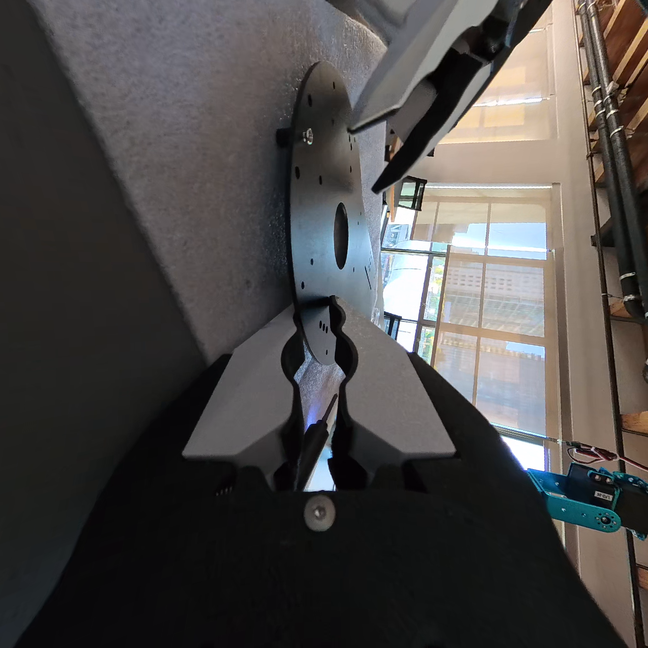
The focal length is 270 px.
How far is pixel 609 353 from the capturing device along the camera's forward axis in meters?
2.668

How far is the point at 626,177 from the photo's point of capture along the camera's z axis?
2954mm

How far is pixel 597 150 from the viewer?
151.99 inches

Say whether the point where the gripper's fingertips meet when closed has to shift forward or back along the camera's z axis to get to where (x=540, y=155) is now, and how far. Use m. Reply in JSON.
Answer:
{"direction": "forward", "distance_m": 4.132}

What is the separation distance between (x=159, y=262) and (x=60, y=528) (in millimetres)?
63

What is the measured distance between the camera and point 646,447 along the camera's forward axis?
8.416 ft

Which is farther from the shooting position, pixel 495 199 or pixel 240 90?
pixel 495 199

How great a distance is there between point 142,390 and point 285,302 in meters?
0.077

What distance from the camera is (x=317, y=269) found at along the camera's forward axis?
0.133 meters

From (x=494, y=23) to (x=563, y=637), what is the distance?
26.0cm

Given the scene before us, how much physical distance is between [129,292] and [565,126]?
6.667 meters

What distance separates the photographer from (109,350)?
0.063m

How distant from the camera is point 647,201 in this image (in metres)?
2.885

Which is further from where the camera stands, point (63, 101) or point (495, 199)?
point (495, 199)

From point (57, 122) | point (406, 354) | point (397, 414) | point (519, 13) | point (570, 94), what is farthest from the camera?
point (570, 94)

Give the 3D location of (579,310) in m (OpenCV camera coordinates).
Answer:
(3.044, -0.159, 3.233)

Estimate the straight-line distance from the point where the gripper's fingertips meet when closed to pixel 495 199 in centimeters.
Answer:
527.1

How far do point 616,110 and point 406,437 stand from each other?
17.971 ft

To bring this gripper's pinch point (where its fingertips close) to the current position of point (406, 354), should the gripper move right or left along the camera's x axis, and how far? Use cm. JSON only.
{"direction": "right", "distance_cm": 3.0}

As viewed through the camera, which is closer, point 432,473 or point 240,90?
point 432,473

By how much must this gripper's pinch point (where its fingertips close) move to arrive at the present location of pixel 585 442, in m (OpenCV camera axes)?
(2.606, 1.194, 2.552)

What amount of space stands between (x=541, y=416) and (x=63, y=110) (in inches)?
161.51

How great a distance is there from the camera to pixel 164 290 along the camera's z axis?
2.90 inches

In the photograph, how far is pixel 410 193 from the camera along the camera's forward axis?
307.7 cm

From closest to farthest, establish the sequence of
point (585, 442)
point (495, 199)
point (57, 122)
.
point (57, 122) → point (585, 442) → point (495, 199)

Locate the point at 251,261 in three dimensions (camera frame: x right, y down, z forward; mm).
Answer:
(-28, -25, 106)

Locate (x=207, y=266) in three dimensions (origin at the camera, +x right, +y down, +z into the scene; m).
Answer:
(-0.037, -0.018, 0.086)
